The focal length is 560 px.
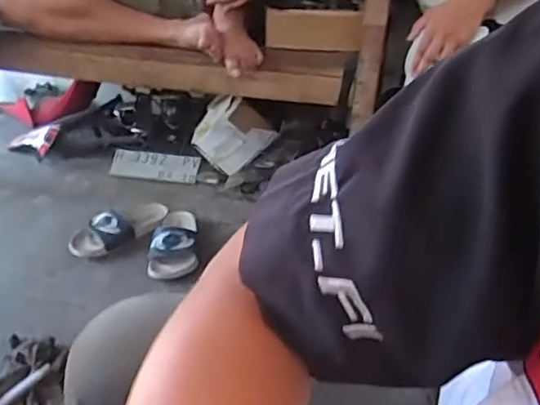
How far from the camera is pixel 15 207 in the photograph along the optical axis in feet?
5.155

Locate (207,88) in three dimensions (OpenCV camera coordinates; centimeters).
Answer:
(-15.2, -27.9, 138.1)

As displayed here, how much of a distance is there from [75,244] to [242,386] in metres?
1.209

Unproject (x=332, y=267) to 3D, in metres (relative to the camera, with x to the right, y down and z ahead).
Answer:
(0.028, 0.029, 0.251)

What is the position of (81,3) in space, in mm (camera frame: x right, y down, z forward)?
(-437, -461, 1312)

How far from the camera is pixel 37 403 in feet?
3.015

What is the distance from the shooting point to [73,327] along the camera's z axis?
3.837ft

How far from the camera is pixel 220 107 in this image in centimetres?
166.3

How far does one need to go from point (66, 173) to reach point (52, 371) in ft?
2.958

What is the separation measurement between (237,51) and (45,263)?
710 mm

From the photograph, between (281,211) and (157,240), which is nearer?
(281,211)

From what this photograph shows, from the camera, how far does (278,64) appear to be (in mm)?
1298

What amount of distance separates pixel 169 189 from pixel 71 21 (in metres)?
0.543

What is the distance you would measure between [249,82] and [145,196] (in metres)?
0.549

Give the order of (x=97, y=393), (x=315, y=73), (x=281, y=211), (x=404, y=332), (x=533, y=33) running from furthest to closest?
(x=315, y=73) → (x=97, y=393) → (x=281, y=211) → (x=404, y=332) → (x=533, y=33)

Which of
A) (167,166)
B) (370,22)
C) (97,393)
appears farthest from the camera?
(167,166)

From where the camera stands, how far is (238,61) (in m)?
1.214

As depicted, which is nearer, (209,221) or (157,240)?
(157,240)

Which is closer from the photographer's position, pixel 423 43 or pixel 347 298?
pixel 347 298

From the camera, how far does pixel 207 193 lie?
165.2 cm

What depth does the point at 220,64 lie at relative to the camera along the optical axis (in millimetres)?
1286

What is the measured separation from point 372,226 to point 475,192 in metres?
0.047

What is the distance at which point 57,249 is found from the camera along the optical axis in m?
1.457
